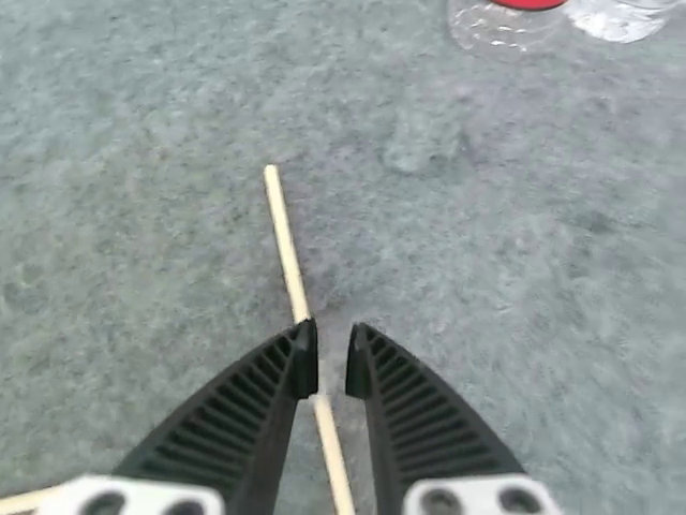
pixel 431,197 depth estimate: 22.1 cm
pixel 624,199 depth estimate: 22.5 cm
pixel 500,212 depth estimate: 22.0 cm
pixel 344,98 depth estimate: 24.2 cm
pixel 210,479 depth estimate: 7.9 cm
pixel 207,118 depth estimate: 23.4 cm
